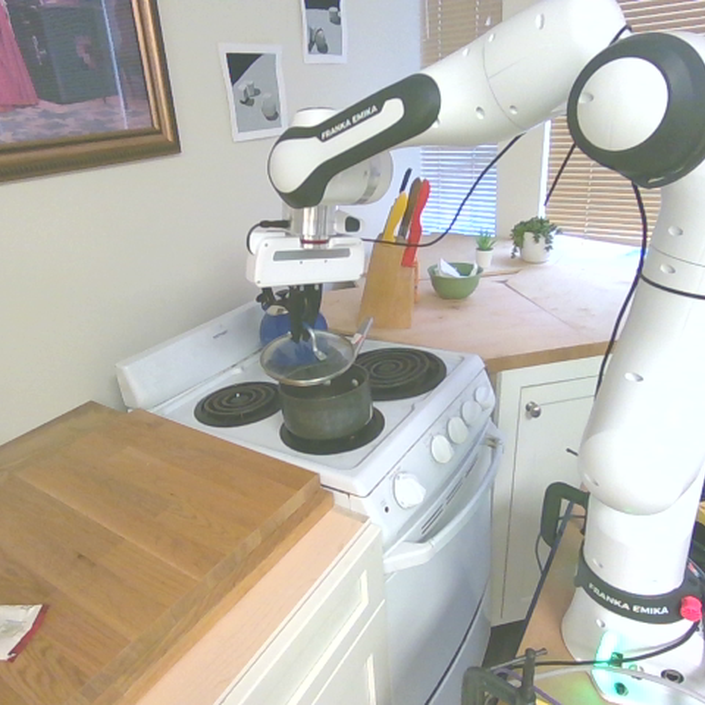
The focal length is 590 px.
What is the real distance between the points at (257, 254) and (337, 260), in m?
0.140
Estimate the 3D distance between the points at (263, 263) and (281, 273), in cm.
3.5
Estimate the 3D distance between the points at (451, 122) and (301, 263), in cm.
34.6
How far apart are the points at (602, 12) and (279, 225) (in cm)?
48.9
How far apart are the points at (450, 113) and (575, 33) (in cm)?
13.5
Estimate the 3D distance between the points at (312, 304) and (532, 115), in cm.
45.1
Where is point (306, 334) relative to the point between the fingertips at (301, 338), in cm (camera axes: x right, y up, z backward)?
0.8, 0.7, 0.9
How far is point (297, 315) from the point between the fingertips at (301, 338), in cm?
4.8
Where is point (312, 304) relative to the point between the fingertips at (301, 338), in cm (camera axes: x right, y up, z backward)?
1.7, 5.4, 2.4
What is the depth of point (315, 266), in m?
0.925
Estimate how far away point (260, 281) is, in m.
0.882
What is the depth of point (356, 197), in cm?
80.0
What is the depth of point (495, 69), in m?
0.585
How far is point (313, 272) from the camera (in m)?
0.927
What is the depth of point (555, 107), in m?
0.590
